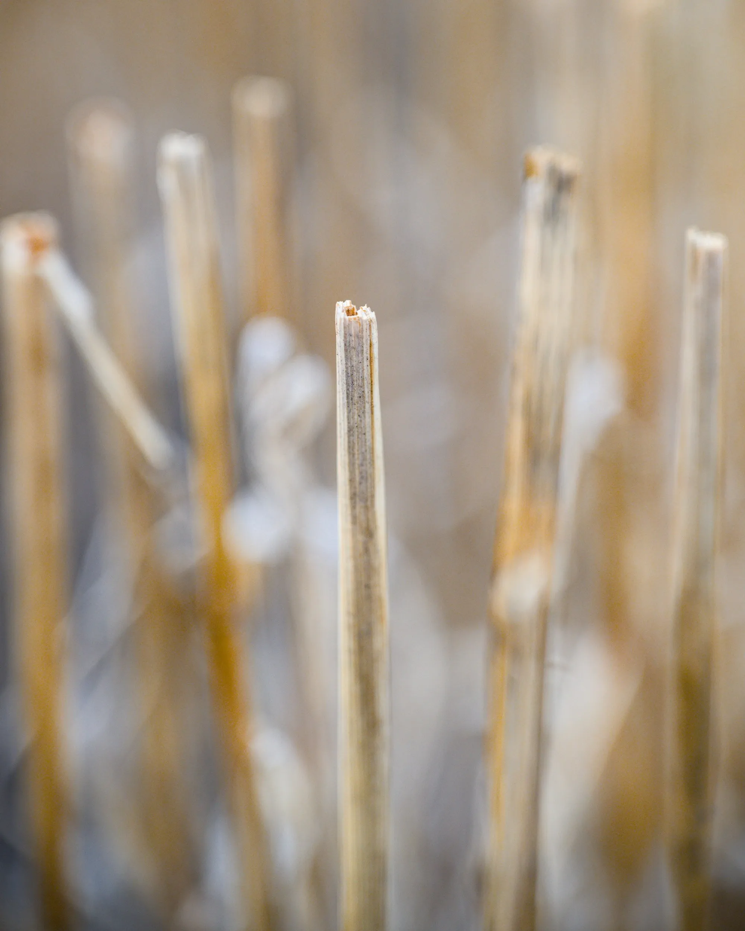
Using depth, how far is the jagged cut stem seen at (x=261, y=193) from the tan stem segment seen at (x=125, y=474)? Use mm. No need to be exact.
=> About 32 millimeters
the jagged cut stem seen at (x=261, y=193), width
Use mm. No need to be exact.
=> About 4 millimeters
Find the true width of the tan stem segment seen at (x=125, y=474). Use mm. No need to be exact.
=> About 3 millimeters
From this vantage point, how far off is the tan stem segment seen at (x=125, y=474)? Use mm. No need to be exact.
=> About 128 millimeters
